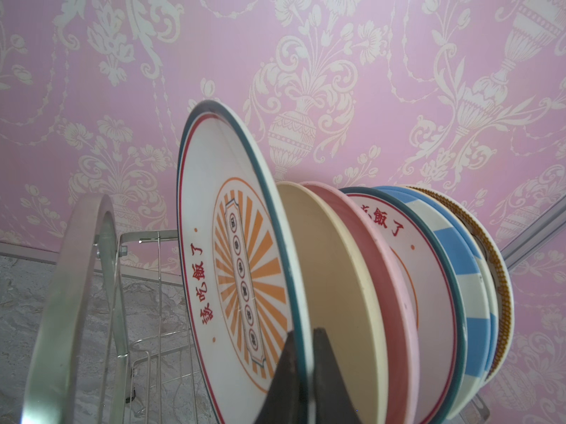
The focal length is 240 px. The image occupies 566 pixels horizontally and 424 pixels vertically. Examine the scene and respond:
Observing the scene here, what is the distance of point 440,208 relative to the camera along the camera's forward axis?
190 millimetres

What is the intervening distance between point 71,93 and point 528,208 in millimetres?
888

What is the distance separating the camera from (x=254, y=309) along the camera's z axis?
6.58 inches

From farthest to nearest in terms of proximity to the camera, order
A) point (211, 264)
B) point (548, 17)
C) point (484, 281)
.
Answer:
point (548, 17), point (211, 264), point (484, 281)

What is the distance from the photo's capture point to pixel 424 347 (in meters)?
0.163

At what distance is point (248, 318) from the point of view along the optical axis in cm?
17.6

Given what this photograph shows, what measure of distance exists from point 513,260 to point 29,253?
43.45 inches

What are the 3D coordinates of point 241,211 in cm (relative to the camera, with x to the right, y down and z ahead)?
(-2.6, 0.0, 15.9)

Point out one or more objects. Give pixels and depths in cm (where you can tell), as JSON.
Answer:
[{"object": "cream plate", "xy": [331, 279]}, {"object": "brown-patterned plate", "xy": [493, 249], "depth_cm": 17.7}, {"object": "pink plate", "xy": [377, 264], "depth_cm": 12.6}, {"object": "dish rack", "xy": [70, 293], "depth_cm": 11.4}, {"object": "sunburst plate", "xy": [235, 264], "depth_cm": 18.1}, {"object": "blue-white striped plate", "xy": [455, 253]}]

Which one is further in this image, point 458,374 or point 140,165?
point 140,165

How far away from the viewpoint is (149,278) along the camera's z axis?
58.3cm

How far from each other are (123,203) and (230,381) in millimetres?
434

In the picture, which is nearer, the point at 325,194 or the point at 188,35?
the point at 325,194

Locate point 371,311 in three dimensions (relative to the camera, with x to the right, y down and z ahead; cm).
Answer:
(4.2, 4.4, 10.9)

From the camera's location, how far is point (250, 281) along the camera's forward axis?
0.167 meters

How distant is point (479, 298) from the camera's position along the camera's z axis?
6.14 inches

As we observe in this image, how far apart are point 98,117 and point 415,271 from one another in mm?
494

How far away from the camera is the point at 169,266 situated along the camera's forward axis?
1.972 feet
